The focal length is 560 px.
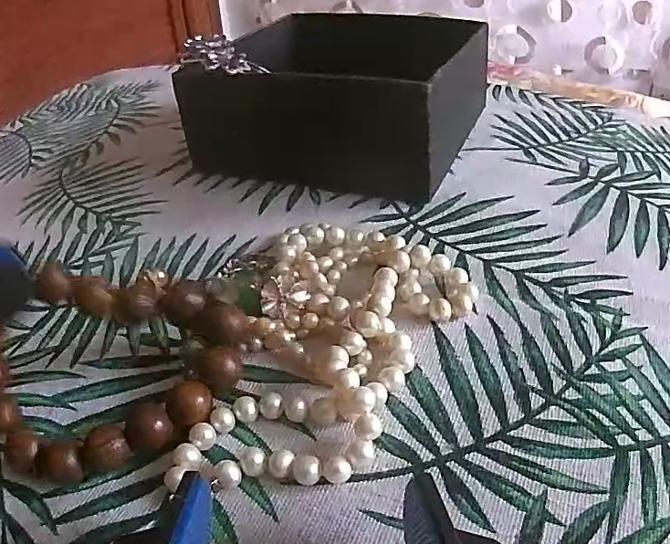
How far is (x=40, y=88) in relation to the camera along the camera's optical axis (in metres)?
0.98

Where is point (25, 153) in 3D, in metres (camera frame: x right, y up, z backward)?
(-0.222, 0.093, -0.360)

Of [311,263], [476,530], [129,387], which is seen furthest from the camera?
[311,263]

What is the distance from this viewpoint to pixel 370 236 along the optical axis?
0.21 meters

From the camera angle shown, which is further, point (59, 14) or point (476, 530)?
point (59, 14)

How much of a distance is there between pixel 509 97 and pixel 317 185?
0.569ft

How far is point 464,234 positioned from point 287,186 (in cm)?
8.9

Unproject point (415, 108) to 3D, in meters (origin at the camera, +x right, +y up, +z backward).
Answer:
(0.032, 0.065, -0.216)

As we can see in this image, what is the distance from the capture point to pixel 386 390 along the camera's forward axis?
15.6 cm

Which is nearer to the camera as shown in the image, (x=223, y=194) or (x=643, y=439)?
(x=643, y=439)

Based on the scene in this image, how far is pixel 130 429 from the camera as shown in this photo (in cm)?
14.5

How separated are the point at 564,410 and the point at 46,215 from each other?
0.26 metres

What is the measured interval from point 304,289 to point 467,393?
0.213ft

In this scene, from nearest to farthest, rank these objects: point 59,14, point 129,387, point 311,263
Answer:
point 129,387
point 311,263
point 59,14

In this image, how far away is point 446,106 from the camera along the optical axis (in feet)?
0.78

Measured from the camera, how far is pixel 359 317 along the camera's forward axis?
0.17 meters

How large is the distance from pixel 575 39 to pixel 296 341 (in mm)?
2027

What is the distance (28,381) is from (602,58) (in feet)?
6.87

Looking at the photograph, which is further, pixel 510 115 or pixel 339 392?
pixel 510 115

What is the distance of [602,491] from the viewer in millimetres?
127

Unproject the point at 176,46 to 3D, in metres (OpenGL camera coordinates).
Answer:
(-0.394, 0.591, -1.327)

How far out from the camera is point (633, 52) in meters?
1.70

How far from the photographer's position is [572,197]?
0.802ft
